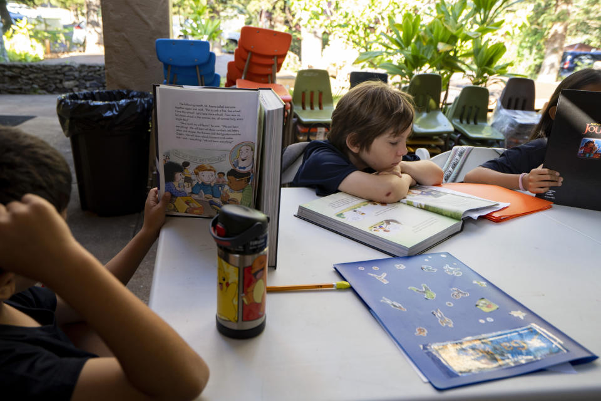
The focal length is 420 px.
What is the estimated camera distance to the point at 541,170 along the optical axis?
1.48m

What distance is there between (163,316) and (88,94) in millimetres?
2819

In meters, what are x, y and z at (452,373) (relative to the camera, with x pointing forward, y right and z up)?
(0.62, 0.22, -0.26)

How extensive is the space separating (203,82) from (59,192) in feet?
10.9

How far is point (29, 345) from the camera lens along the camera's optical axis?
570mm

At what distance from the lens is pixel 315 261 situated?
95 cm

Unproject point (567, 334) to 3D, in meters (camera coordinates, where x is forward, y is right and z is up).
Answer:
(0.75, 0.47, -0.24)

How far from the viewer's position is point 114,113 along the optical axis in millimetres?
2719

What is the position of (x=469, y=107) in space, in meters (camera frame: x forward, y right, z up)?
(4.39, 1.76, 0.97)

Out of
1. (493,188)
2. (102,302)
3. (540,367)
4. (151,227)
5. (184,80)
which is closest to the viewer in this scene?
(102,302)

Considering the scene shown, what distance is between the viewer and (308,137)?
161 inches

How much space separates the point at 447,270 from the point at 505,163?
105 centimetres

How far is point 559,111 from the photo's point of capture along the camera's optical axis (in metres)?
1.38

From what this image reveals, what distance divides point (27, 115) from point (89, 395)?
7.06 meters

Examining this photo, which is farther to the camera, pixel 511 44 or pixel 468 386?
pixel 511 44

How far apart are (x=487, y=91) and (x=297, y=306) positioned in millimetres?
4248

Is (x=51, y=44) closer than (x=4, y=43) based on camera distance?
No

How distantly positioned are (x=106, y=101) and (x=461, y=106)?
3359mm

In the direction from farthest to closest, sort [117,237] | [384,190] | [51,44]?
[51,44] → [117,237] → [384,190]

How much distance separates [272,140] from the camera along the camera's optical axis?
817mm

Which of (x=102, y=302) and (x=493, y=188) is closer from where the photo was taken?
(x=102, y=302)

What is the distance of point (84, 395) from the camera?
0.53 meters

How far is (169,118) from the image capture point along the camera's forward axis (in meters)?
1.01
